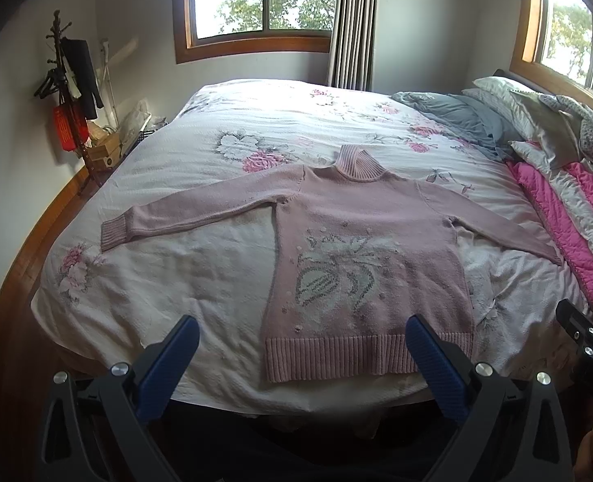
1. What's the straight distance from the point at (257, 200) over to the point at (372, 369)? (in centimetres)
41.3 centimetres
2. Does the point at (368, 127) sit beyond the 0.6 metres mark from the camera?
yes
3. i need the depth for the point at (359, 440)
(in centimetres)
55.8 centimetres
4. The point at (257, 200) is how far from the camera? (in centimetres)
54.3 centimetres
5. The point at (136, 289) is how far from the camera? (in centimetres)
40.8 centimetres
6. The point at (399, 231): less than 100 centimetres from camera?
yes
